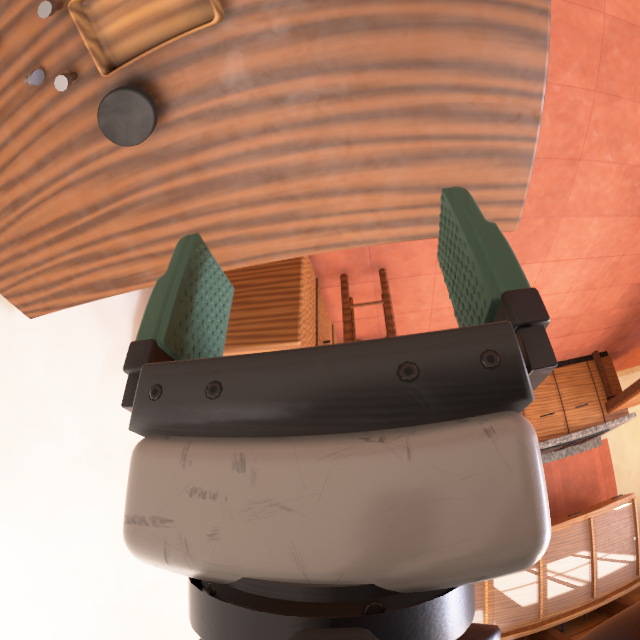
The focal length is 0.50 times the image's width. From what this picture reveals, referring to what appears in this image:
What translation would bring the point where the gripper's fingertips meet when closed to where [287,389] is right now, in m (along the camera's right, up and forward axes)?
(-0.008, -0.046, -0.061)

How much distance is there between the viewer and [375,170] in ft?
1.453

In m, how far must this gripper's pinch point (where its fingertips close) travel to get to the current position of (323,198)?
0.396

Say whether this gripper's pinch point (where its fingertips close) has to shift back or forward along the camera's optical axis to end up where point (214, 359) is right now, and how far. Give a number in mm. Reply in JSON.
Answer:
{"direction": "back", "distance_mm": 53}

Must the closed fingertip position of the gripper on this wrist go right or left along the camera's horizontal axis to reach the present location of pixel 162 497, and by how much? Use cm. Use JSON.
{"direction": "left", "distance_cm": 3.6}

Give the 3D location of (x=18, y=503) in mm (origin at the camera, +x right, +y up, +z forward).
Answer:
(-1074, -653, 641)

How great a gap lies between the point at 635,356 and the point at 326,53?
5476mm

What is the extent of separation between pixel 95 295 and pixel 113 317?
0.829 meters

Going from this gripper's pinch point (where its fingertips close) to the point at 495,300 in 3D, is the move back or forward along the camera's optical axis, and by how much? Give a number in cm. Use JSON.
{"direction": "back", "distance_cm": 5.2}

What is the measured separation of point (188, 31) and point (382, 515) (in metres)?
0.431

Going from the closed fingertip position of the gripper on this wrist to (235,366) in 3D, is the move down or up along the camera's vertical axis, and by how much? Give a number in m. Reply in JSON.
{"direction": "down", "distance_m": 0.042}

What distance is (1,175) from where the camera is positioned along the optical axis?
354 millimetres

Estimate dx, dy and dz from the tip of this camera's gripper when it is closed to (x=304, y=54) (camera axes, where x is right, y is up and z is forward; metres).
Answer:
(-0.020, 0.290, 0.169)

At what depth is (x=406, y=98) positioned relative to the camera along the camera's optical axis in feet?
1.125

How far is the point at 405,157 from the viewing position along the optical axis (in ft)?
1.381

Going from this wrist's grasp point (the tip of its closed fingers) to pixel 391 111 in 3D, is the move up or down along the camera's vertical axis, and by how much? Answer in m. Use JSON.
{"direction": "up", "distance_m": 0.248}

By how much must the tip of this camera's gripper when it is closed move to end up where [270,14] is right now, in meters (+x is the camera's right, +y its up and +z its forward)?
(-0.059, 0.322, 0.121)

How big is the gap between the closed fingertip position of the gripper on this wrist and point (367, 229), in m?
0.442

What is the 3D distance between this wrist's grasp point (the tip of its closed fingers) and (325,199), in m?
0.397

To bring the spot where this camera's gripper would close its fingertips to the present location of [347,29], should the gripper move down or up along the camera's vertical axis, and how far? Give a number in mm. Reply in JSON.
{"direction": "up", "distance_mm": 310}
